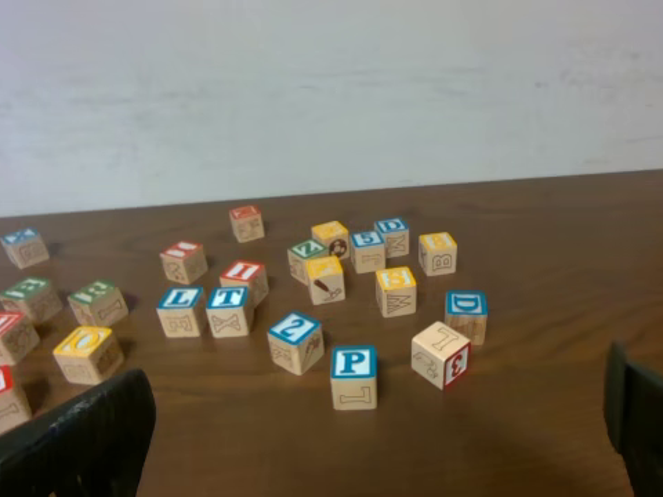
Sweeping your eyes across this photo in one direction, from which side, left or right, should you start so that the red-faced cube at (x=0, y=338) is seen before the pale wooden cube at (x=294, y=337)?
left
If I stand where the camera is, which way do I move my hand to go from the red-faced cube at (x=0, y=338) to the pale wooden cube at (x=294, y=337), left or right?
right
